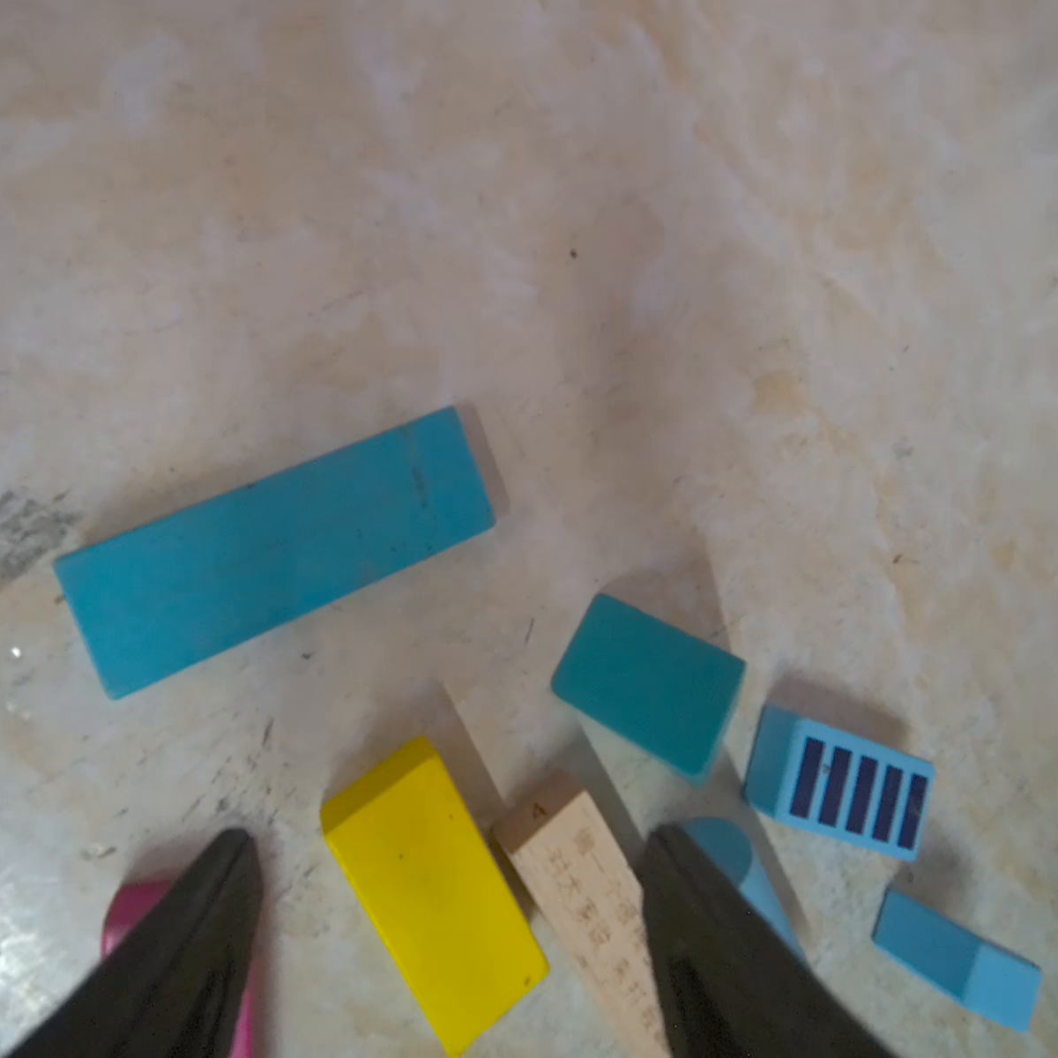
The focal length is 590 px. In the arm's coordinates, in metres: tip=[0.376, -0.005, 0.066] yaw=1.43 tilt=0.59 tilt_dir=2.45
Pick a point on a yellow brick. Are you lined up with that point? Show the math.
Yellow brick: pixel (429, 894)
Going straight down, the gripper lands at: (383, 762)
Error right in the image ≈ 0.009 m
Error up in the image ≈ -0.026 m
Image right, in the arm's axes = (cos(yaw), sin(yaw)) = (cos(1.43), sin(1.43)) = (0.140, 0.990)
Image up, in the arm's axes = (-sin(yaw), cos(yaw)) = (-0.990, 0.140)
Move = error right * image right + error up * image up = 0.009 * (0.140, 0.990) + (-0.026) * (-0.990, 0.140) = (0.027, 0.005) m
New position = tip + move = (0.376, -0.005) + (0.027, 0.005) = (0.403, 0.000) m
Length of the move = sqrt(0.027^2 + 0.005^2) = 0.027 m
Lined up (within 0.02 m)? 0.027 >= 0.02, so no
